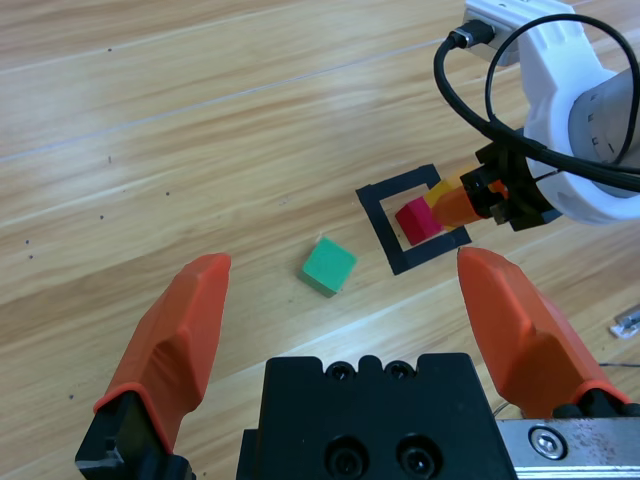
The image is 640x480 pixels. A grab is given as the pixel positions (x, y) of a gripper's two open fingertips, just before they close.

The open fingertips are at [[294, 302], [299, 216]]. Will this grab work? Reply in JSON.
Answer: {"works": false, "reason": "slips"}

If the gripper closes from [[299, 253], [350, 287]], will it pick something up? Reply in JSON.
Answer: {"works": true}

